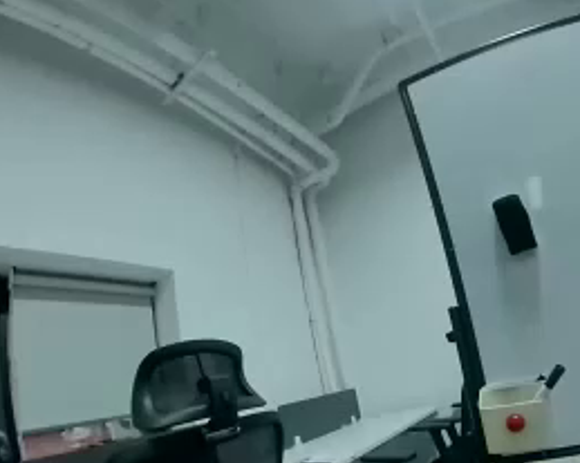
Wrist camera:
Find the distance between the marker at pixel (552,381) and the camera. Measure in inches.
approx. 14.0 in
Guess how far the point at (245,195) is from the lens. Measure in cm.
approx. 256.7 cm
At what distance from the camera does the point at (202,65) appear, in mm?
approx. 1993 mm
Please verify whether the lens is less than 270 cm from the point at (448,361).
yes
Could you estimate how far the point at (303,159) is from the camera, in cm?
approx. 282.8 cm
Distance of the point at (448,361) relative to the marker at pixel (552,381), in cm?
approx. 201.3 cm
